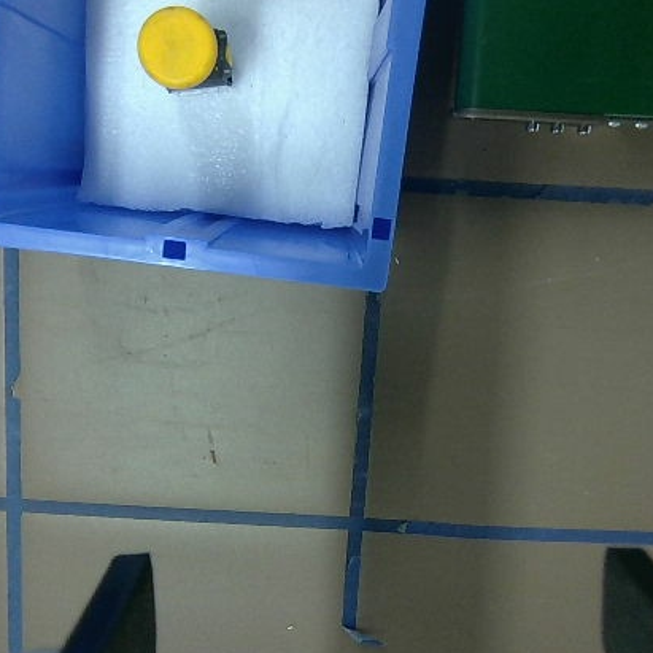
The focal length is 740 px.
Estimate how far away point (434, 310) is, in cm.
49.2
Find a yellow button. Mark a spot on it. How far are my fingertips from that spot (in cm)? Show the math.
Where the fingertips would meet: pixel (372, 570), depth ≈ 16.0 cm
Yellow button: pixel (178, 48), depth ≈ 35.5 cm
Forward = object depth - fingertip depth = 35.5 - 16.0 = 19.5 cm
Right of the fingertips ≈ -7.8 cm
Down from the fingertips ≈ -18.2 cm
Straight-line distance = √(forward² + right² + down²) = √(19.5² + (-7.8)² + (-18.2)²) = 27.8 cm
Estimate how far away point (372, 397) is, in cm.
50.3
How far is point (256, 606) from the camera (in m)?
0.532
